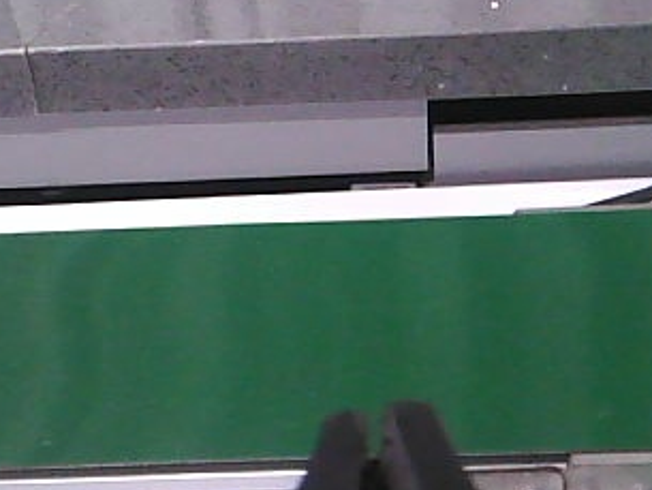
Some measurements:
**Question:** How much distance separates the camera from point (x=366, y=328)?
A) 36 centimetres
B) 66 centimetres
C) 11 centimetres
D) 20 centimetres
**Answer:** A) 36 centimetres

**Question:** What depth does the camera see point (x=554, y=409) at?
A) 284 centimetres
B) 136 centimetres
C) 65 centimetres
D) 31 centimetres
**Answer:** D) 31 centimetres

**Question:** Estimate the camera's range to point (x=392, y=43).
A) 94 centimetres
B) 58 centimetres
C) 248 centimetres
D) 153 centimetres
**Answer:** B) 58 centimetres

